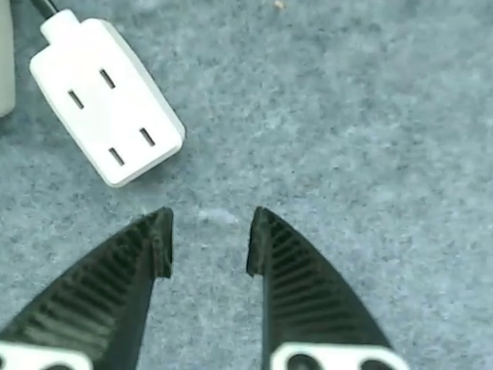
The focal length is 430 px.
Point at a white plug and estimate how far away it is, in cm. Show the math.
Location: (96, 84)
Edges: (51, 18), (152, 167)
Size in the image = sqrt((152 - 51)**2 + (167 - 18)**2) = 180 px
True size ~ 5.7 cm
Depth = focal length * true size / size in the image = 430 * 5.7 / 180 = 13.6 cm
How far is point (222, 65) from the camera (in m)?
0.148
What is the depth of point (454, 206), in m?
0.153
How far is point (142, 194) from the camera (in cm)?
16.0
